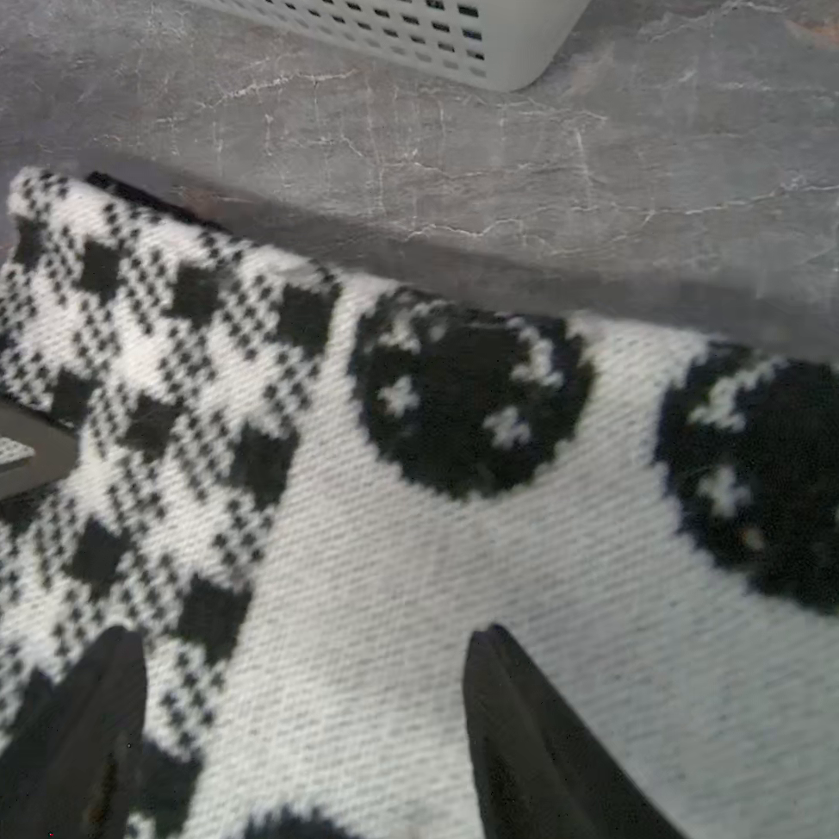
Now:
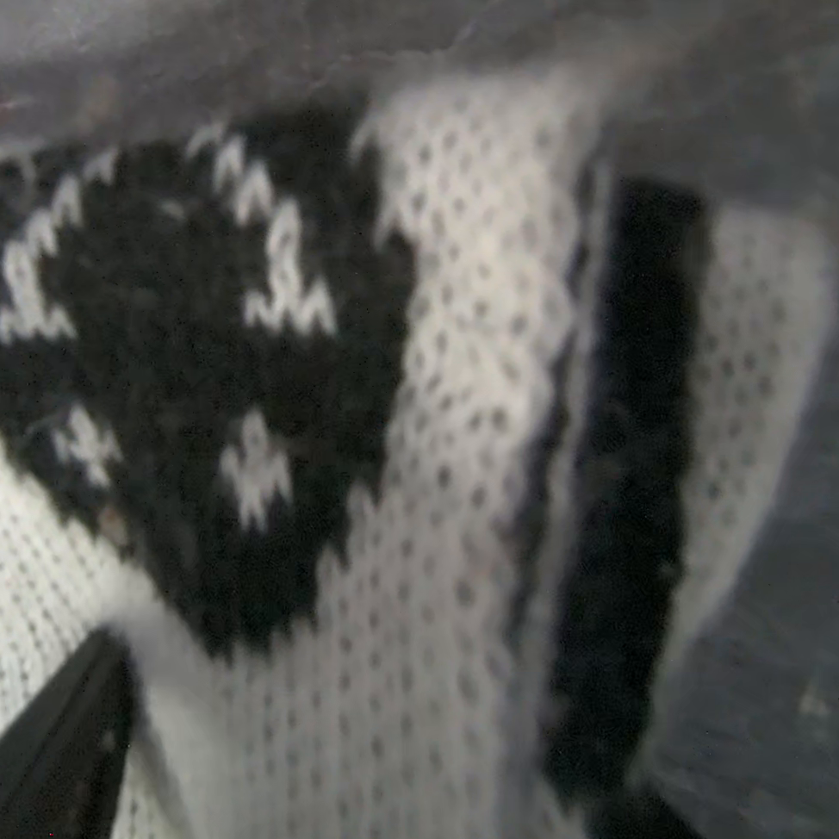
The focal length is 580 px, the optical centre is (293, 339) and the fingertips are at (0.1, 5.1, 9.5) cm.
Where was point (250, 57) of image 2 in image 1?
[384, 213]
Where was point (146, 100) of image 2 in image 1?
[323, 219]
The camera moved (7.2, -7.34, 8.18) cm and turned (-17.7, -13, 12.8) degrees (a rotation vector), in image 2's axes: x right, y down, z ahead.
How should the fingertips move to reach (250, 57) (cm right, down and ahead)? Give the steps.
Match in image 1: (384, 213)
Lens distortion: small
With the camera's turn undone = (384, 213) rotated by (17.7, 13, -12.8) degrees = (489, -49)
Parallax in x = 489 - 250 = 239 px
Pixels from centre = 489 - 293 = 196 px
Depth = (focal length * move right - pixels from centre * move ahead) / parallax = (580 * 7.2 - 196 * 8.18) / 239 = (4176 - 1603.28) / 239 = 2572.72 / 239 = 10.8 cm
Right of the camera ~ -0.8 cm
Down from the camera ~ -4.9 cm
From the fingertips = (right, down, depth) - fingertips = (-0.8, -4.9, 10.8) - (0.1, 5.1, 9.5) = (-0.9, -10.0, 1.3) cm
Is that point where the fingertips would close? no
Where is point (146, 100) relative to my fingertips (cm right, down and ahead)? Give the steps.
Match in image 1: (323, 219)
Lens distortion: small
With the camera's turn undone = (323, 219) rotated by (17.7, 13, -12.8) degrees = (417, -16)
Parallax in x = 417 - 146 = 271 px
Pixels from centre = 417 - 293 = 124 px
Depth = (focal length * move right - pixels from centre * move ahead) / parallax = (580 * 7.2 - 124 * 8.18) / 271 = (4176 - 1014.32) / 271 = 3161.68 / 271 = 11.7 cm
Right of the camera ~ -3.0 cm
Down from the camera ~ -4.5 cm
From the fingertips = (right, down, depth) - fingertips = (-3.0, -4.5, 11.7) - (0.1, 5.1, 9.5) = (-3.1, -9.6, 2.2) cm
Is that point where the fingertips would close? no
